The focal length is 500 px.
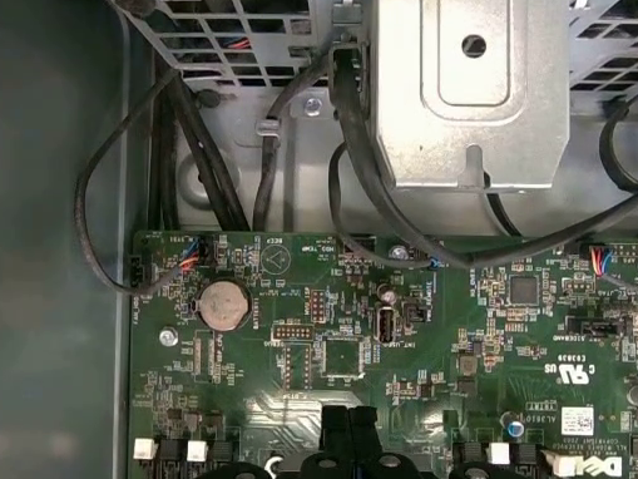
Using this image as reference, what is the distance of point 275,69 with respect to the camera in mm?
193

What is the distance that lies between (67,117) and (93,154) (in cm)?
2.0

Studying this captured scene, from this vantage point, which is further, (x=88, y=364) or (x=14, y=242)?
(x=88, y=364)

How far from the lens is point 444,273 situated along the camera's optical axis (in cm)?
20.5

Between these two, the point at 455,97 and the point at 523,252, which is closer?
the point at 455,97

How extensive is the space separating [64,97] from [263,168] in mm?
86

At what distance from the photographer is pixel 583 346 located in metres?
0.20

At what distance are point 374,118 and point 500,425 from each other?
0.14m

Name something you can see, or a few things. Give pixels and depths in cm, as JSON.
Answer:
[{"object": "metal drive cage", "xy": [474, 54], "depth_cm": 12.4}]

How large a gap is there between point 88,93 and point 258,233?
82mm

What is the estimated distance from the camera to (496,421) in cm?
20.2

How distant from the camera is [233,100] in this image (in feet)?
0.74

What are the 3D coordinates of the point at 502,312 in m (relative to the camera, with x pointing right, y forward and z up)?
(0.075, 0.203, -0.030)

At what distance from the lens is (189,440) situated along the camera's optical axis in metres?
0.20

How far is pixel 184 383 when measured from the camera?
8.13 inches

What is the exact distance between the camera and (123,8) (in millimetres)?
141

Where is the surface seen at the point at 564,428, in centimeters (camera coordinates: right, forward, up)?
(10.0, 20.1, -7.7)

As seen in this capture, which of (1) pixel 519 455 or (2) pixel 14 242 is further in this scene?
(1) pixel 519 455
